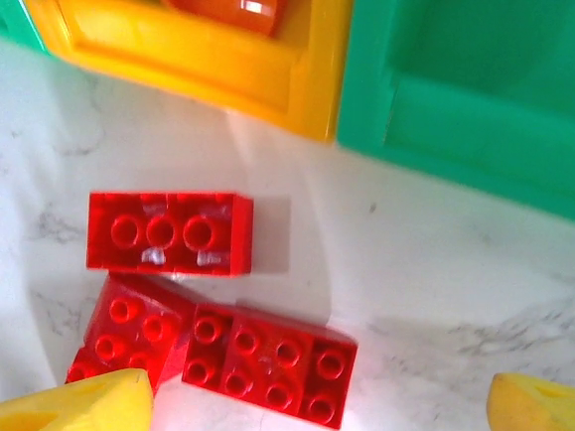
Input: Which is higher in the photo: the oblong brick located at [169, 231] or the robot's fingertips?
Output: The oblong brick located at [169, 231]
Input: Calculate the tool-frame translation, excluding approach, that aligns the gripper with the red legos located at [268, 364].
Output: Left by 1.9 centimetres and down by 2.8 centimetres
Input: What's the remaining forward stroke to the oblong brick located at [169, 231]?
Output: 7.0 centimetres
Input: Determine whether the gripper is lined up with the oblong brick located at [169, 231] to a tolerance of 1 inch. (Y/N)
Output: N
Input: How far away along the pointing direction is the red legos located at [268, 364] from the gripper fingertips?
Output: 4.0 centimetres
